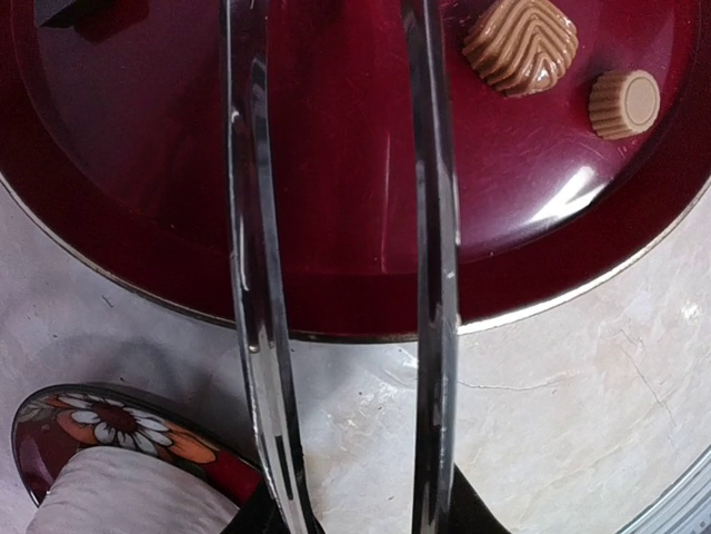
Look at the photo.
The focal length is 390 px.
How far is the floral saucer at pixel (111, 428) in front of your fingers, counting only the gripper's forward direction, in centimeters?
roughly 2.4 cm
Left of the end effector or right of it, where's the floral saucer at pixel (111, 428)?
left
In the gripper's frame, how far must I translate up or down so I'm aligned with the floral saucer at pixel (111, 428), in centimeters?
2.6 cm down
